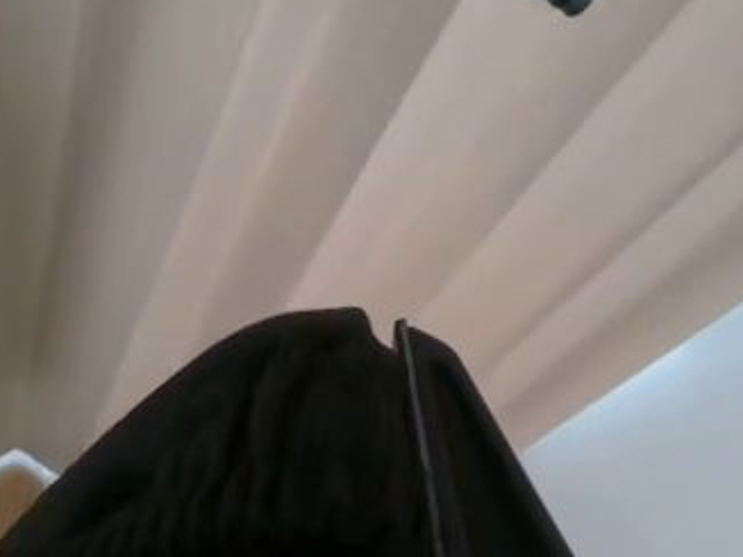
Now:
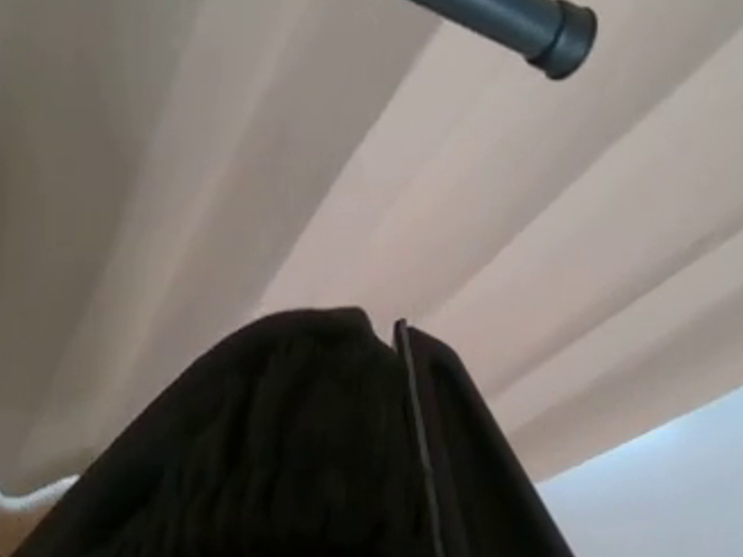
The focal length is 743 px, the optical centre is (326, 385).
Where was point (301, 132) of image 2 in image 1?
[339, 109]
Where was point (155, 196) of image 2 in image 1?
[214, 179]
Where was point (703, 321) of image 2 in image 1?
[698, 248]
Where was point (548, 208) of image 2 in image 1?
[554, 155]
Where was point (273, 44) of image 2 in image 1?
[315, 34]
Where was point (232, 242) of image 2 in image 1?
[280, 215]
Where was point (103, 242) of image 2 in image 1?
[168, 226]
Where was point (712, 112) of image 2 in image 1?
[687, 55]
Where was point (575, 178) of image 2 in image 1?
[575, 126]
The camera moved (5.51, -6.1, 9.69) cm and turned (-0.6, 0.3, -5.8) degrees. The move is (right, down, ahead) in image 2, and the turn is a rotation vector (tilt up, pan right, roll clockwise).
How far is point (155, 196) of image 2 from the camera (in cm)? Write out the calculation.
Match in image 1: (214, 179)
Lens distortion: small
With the camera's turn undone = (214, 179) rotated by (0.6, -0.3, 5.8) degrees = (232, 160)
Disparity in x = 232 - 155 = 77 px
Pixels from centre = 232 - 326 = -94 px
Depth = (focal length * move right - pixels from centre * move ahead) / disparity = (743 * 5.51 - (-94) * 9.69) / 77 = (4093.93 - (-910.86)) / 77 = 5004.79 / 77 = 65.0 cm
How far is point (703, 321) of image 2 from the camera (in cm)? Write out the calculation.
Match in image 1: (698, 248)
Lens distortion: small
With the camera's turn undone = (698, 248) rotated by (0.6, -0.3, 5.8) degrees = (706, 278)
Disparity in y = 278 - 321 = -43 px
Pixels from centre = 278 - 385 = -107 px
Depth = (focal length * move down - pixels from centre * move ahead) / disparity = (743 * (-6.1) - (-107) * 9.69) / (-43) = (-4532.3 - (-1036.83)) / (-43) = -3495.47 / (-43) = 81.3 cm
